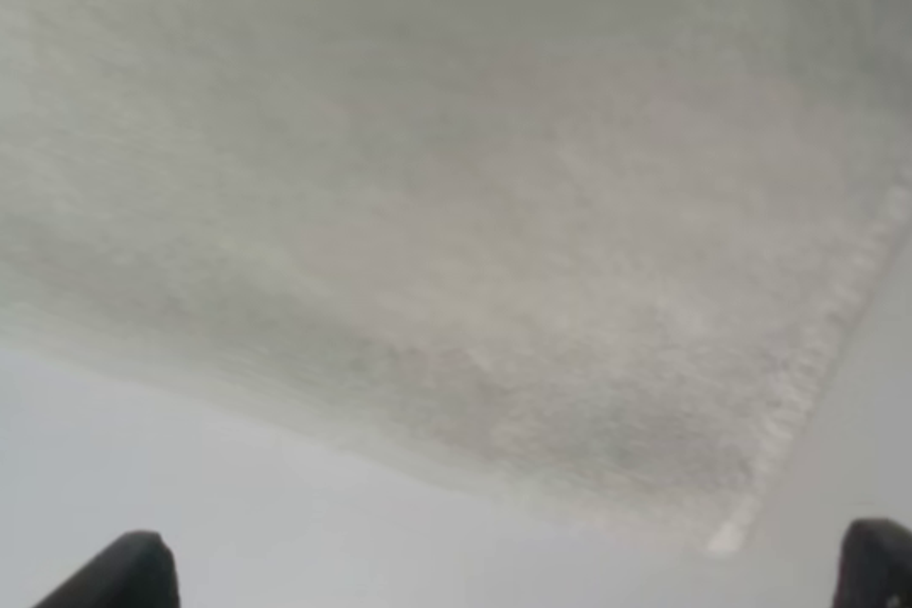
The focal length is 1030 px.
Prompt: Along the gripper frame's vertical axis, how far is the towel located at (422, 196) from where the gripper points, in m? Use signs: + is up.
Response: 0.025

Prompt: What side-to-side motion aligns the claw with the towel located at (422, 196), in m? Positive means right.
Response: -0.010

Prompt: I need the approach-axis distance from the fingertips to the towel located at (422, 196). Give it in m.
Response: 0.074

